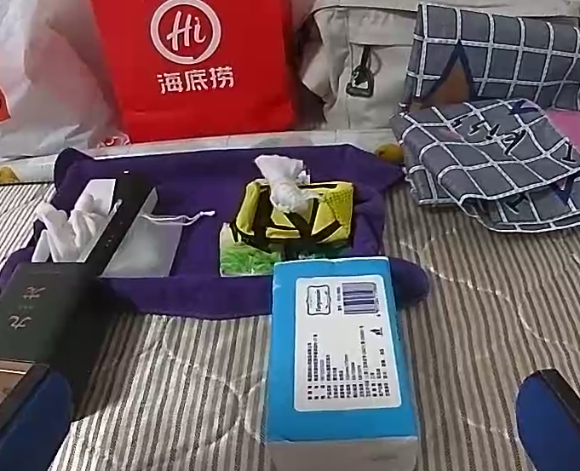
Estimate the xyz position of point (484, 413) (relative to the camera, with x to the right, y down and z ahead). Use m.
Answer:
(0.140, 0.130, 0.347)

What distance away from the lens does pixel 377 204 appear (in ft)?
1.539

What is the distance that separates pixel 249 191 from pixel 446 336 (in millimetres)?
217

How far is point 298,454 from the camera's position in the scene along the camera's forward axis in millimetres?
296

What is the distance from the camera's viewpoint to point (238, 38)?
0.578m

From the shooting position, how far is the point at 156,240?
505 millimetres

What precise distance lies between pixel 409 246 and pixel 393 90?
20.7cm

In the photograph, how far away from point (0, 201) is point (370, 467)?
0.569 metres

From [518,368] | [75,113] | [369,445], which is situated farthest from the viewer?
[75,113]

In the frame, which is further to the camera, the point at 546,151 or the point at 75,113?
the point at 75,113

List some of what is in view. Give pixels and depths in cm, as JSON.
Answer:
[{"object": "blue tissue pack", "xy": [341, 365], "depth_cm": 32.3}]

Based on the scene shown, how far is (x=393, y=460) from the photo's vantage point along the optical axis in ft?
0.988

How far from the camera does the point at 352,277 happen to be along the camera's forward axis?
38.4 centimetres

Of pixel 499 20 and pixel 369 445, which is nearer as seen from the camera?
pixel 369 445

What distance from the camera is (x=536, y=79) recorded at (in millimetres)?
555

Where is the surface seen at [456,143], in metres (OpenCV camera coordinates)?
(0.169, -0.093, 0.510)

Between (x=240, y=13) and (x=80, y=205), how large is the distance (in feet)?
0.914

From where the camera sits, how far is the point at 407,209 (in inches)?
21.18
